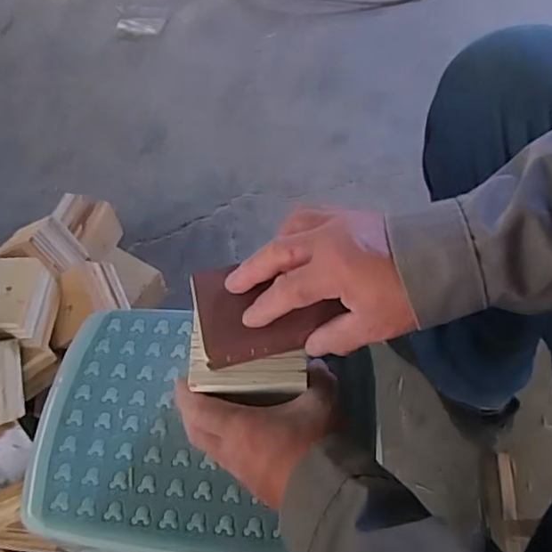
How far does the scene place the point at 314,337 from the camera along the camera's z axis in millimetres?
399

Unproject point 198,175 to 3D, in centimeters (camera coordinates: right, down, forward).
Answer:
(-14.5, -18.9, 104.7)

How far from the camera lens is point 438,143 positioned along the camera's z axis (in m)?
0.543

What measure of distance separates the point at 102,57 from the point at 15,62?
204mm

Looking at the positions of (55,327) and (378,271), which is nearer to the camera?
(378,271)

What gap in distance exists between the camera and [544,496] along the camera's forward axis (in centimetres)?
68.6

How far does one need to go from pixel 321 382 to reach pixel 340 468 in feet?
0.307

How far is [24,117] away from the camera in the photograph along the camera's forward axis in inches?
47.28

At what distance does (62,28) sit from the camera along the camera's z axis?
1.331m

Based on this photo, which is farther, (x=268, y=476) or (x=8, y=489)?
(x=8, y=489)

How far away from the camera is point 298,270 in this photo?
0.378m

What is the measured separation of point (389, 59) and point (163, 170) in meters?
0.540

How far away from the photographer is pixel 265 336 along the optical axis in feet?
1.336

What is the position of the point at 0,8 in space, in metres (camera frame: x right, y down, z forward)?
(-0.668, -0.651, 1.371)

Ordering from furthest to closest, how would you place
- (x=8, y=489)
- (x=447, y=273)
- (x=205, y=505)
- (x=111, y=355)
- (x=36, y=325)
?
(x=36, y=325) → (x=8, y=489) → (x=111, y=355) → (x=205, y=505) → (x=447, y=273)

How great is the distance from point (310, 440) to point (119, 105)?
100.5cm

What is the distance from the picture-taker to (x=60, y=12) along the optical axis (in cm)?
135.3

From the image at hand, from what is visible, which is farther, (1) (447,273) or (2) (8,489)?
(2) (8,489)

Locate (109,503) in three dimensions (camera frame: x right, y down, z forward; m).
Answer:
(-0.141, 0.194, 0.483)

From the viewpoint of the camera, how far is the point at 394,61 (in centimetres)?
116.7

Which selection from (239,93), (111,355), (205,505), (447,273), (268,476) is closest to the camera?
(447,273)

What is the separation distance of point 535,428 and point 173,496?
56.4 cm

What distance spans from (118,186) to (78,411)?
0.604m
